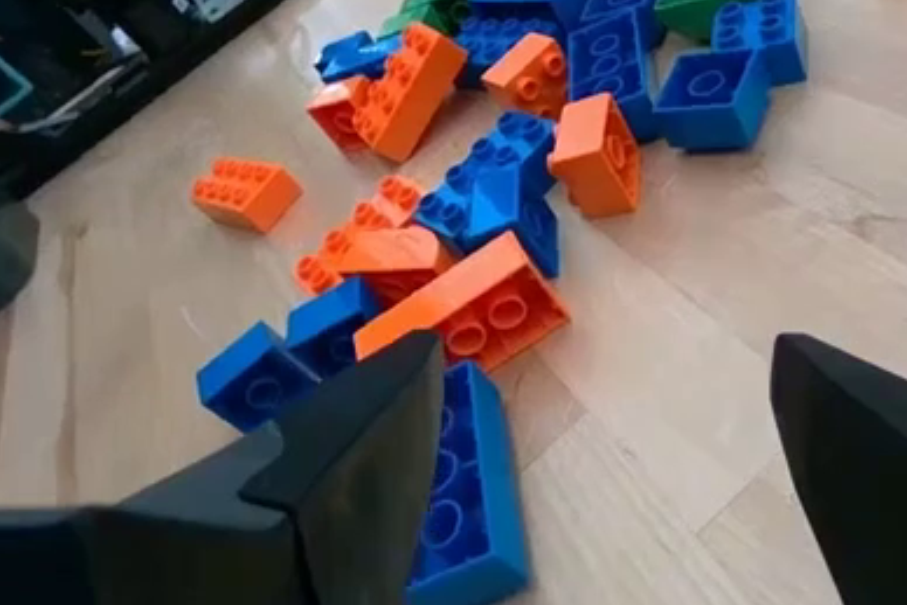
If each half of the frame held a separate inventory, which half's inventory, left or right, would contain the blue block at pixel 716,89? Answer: right
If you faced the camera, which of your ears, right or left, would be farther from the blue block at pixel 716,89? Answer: right
